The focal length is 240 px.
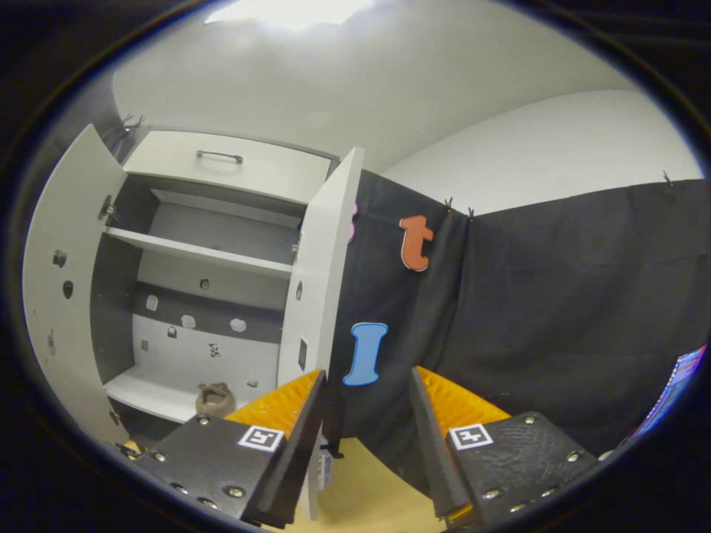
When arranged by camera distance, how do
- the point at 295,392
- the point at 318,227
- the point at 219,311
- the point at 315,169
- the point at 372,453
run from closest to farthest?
the point at 295,392 < the point at 318,227 < the point at 315,169 < the point at 219,311 < the point at 372,453

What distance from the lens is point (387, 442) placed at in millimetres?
849

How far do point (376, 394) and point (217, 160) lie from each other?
1051 mm

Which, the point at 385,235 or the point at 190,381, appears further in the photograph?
the point at 385,235

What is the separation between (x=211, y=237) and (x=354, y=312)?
0.578 metres

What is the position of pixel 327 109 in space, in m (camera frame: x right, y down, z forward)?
(-0.305, -1.817, 1.946)

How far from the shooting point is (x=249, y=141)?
0.463m

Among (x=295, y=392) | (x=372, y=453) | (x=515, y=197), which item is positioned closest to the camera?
(x=295, y=392)

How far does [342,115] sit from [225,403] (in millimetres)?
2688

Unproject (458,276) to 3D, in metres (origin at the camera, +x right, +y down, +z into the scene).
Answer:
(0.489, 0.053, 1.064)

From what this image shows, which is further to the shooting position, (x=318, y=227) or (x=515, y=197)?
(x=515, y=197)

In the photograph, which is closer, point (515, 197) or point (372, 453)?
point (372, 453)

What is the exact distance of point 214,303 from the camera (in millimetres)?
651

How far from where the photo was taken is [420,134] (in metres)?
2.223

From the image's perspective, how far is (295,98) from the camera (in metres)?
1.757

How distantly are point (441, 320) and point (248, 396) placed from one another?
2.832ft

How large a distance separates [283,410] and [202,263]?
2.339 ft

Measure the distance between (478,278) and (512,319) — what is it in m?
0.281

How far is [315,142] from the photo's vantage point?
252.0cm

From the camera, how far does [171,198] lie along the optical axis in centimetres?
54.5

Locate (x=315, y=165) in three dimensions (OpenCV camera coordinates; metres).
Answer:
(-0.100, -0.279, 0.529)

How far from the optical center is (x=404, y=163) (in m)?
2.738

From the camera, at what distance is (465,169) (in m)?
1.756
